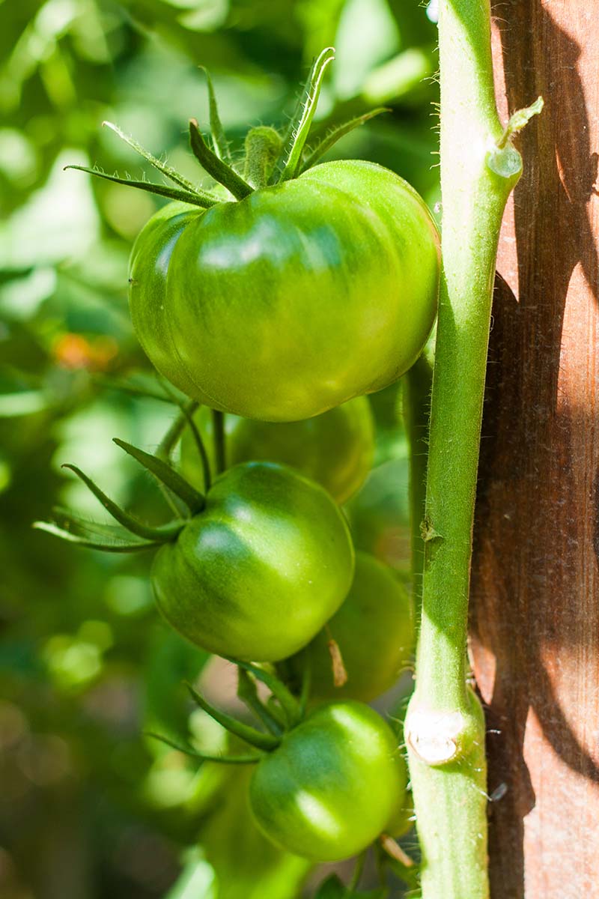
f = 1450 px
What depth does the camera see the green tomato at pixel (289, 292) at? Answer in a sentence.
From the lens, the green tomato at pixel (289, 292) is about 34.9 centimeters away.
Guess how far the green sepal at pixel (148, 187) is from the lens. Answer in a sentence.
The range from the camera to the green sepal at pixel (148, 187) is 35.3 centimeters.
How far are the green sepal at pixel (148, 187) and the green tomato at pixel (289, 292) from each other? Answer in a sentence.
A string stretched from the green sepal at pixel (148, 187) to the green tomato at pixel (289, 292) would measure 4.4 centimeters.
Please report the distance between the lens and the tomato calyx at pixel (260, 149). Answer in a sentence.
The photo places the tomato calyx at pixel (260, 149) at a depth of 39.3 centimeters.
Could you estimate how far point (338, 318) is from the camera? Answer in a sentence.
Seen from the camera, point (338, 318) lies at a depth of 35.1 centimeters.
Range to point (267, 615)? Tell me briefly.
In camera coordinates, point (267, 615) has a depth of 40.3 centimeters.
More than 50 centimeters between the camera and point (593, 177)? Answer yes or no.
No.
